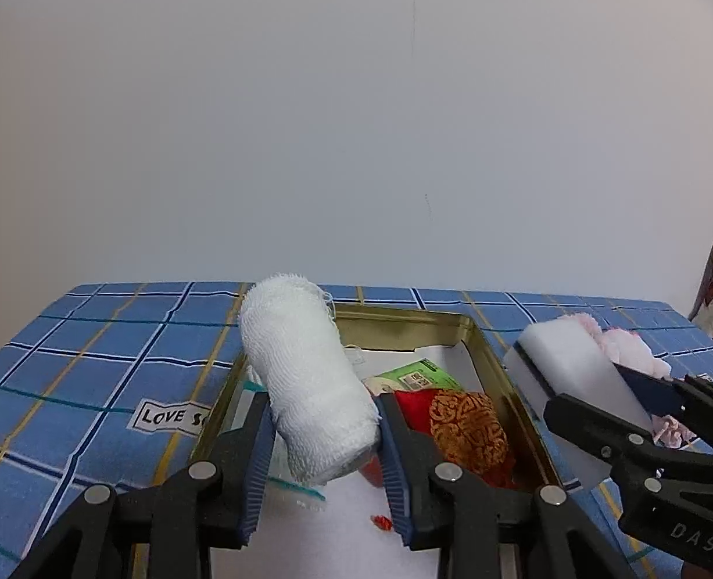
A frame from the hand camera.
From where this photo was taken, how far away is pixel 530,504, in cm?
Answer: 6.8 centimetres
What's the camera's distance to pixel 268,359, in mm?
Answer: 117 millimetres
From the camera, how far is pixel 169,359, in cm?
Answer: 31.0 centimetres
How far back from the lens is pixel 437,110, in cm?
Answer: 42.6 centimetres
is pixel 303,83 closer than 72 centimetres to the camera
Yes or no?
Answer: yes
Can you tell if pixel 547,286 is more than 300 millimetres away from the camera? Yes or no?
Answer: yes
